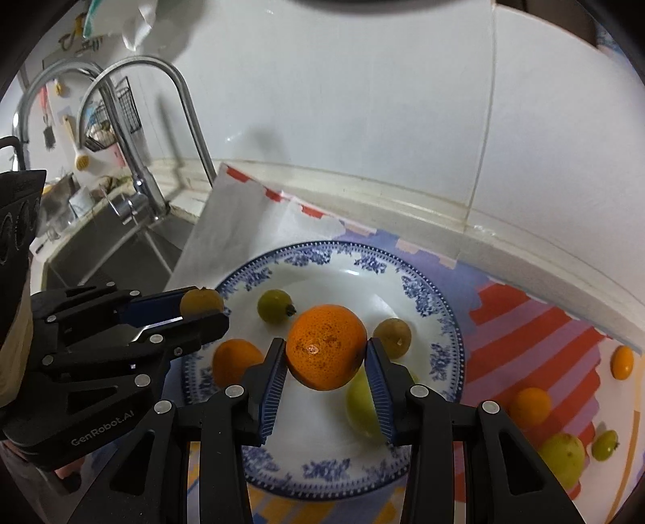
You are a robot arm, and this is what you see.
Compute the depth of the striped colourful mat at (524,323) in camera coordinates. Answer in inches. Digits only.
6.7
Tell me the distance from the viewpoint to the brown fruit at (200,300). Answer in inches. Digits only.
5.4
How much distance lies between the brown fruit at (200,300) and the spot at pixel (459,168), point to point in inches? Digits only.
8.5
